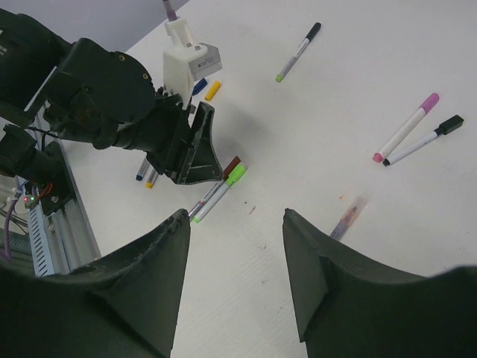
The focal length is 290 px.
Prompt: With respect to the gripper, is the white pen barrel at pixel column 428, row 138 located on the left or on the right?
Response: Looks like right.

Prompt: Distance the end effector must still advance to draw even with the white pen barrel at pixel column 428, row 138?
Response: 18.6 cm ahead.

